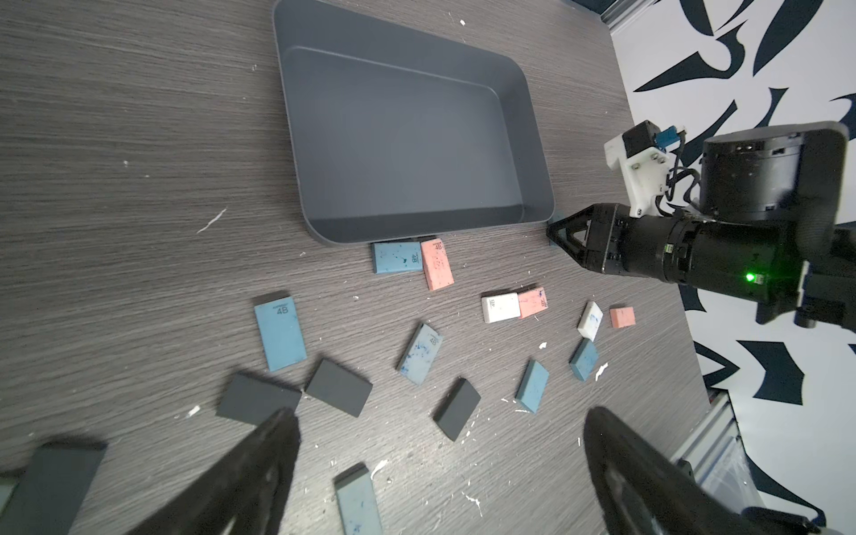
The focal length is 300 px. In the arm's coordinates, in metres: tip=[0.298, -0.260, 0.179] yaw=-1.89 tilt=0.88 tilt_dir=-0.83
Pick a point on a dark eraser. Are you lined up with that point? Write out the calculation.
Dark eraser: at (337, 387)
Going straight down, the gripper lands at: (329, 380)
Error right in the picture ~ 0.006 m
Error up in the picture ~ -0.004 m
Picture right, in the arm's axes = (cos(yaw), sin(yaw)) = (cos(-1.89), sin(-1.89)) = (-0.314, -0.949)
Picture up, in the arm's axes = (-sin(yaw), cos(yaw)) = (0.949, -0.314)
Move = error right * picture right + error up * picture up = 0.006 * (-0.314, -0.949) + (-0.004) * (0.949, -0.314) = (-0.006, -0.004) m
Goal = tip + move = (0.298, -0.260) + (-0.006, -0.004) = (0.292, -0.264) m
Length of the move = sqrt((-0.006)**2 + (-0.004)**2) = 0.007 m
Lined up (within 0.02 m)? 0.007 < 0.02, so yes
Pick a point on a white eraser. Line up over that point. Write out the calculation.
White eraser: at (500, 307)
Going straight down, the gripper lands at: (329, 380)
Error right in the picture ~ 0.171 m
Error up in the picture ~ 0.061 m
Picture right, in the arm's axes = (cos(yaw), sin(yaw)) = (cos(-1.89), sin(-1.89)) = (-0.314, -0.949)
Picture up, in the arm's axes = (-sin(yaw), cos(yaw)) = (0.949, -0.314)
Move = error right * picture right + error up * picture up = 0.171 * (-0.314, -0.949) + 0.061 * (0.949, -0.314) = (0.004, -0.181) m
Goal = tip + move = (0.298, -0.260) + (0.004, -0.181) = (0.302, -0.441) m
Length of the move = sqrt(0.004**2 + (-0.181)**2) = 0.181 m
Lined up before the move (within 0.02 m)? 0.181 >= 0.02, so no
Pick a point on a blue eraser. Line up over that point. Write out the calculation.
Blue eraser: at (283, 344)
Going straight down, the gripper lands at: (329, 380)
Error right in the picture ~ -0.034 m
Error up in the picture ~ 0.024 m
Picture right, in the arm's axes = (cos(yaw), sin(yaw)) = (cos(-1.89), sin(-1.89)) = (-0.314, -0.949)
Picture up, in the arm's axes = (-sin(yaw), cos(yaw)) = (0.949, -0.314)
Move = error right * picture right + error up * picture up = -0.034 * (-0.314, -0.949) + 0.024 * (0.949, -0.314) = (0.033, 0.025) m
Goal = tip + move = (0.298, -0.260) + (0.033, 0.025) = (0.331, -0.235) m
Length of the move = sqrt(0.033**2 + 0.025**2) = 0.041 m
Lined up before the move (within 0.02 m)? 0.041 >= 0.02, so no
